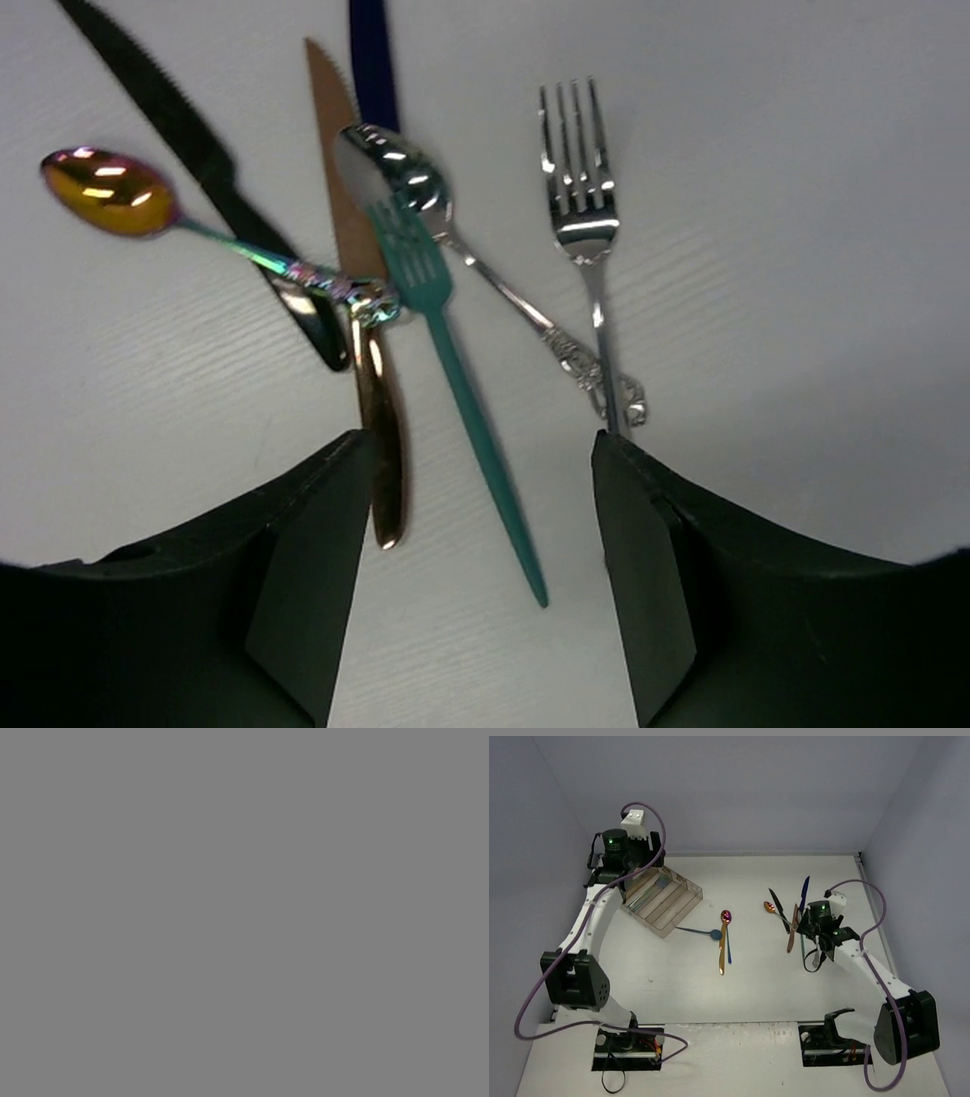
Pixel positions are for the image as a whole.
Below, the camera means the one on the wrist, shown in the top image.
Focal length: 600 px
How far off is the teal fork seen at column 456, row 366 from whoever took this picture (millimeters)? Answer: 241
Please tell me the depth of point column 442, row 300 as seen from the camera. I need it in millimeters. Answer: 244
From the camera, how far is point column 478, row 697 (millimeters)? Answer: 250
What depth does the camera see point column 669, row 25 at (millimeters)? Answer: 232
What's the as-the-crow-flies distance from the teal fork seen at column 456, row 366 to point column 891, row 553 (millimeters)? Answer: 183
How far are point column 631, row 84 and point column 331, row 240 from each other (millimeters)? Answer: 137
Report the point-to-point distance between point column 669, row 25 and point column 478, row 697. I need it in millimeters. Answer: 284
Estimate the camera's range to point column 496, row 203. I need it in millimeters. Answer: 243
